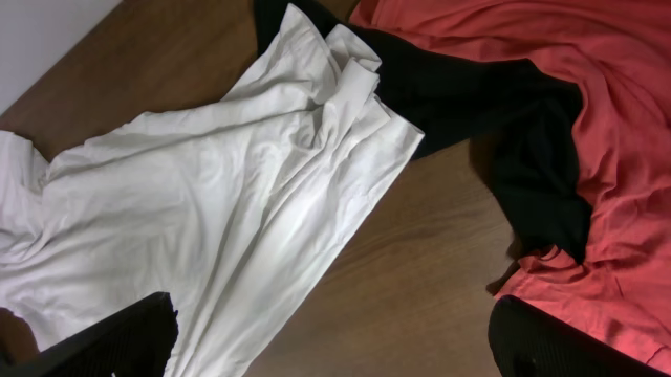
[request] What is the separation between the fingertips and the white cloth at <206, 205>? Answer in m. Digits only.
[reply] 0.362
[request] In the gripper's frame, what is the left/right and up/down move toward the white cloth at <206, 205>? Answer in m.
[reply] 0.159 left, 0.124 down
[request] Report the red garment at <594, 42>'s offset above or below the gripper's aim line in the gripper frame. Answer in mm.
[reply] 65 up
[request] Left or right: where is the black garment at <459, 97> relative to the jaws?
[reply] right
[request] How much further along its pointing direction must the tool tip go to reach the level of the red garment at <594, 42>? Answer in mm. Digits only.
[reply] 228
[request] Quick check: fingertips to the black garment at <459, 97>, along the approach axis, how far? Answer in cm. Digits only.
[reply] 25.9
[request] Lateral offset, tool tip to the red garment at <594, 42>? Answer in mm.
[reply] 212 right
